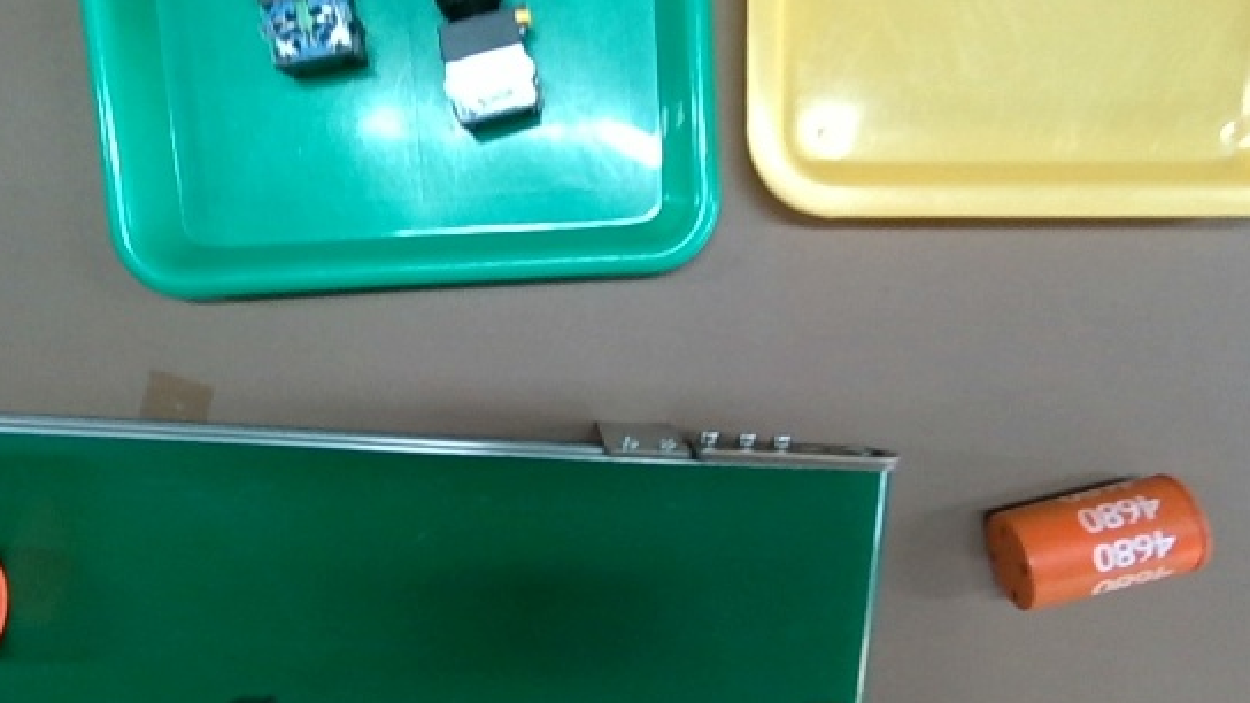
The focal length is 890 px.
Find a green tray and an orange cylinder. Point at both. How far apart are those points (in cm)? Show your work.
Green tray: at (258, 182), depth ≈ 38.6 cm
Orange cylinder: at (1120, 536), depth ≈ 38.3 cm
Difference across the image ≈ 40.5 cm
Depth difference = 38.6 − 38.3 = 0.3 cm
Distance = √(difference across the image² + depth difference²) = √(40.5² + 0.3²) = 40.5 cm
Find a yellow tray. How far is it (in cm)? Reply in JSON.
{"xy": [998, 31], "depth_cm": 38.3}
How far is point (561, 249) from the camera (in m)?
0.38
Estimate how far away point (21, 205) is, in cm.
38.5
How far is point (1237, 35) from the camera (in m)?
0.39
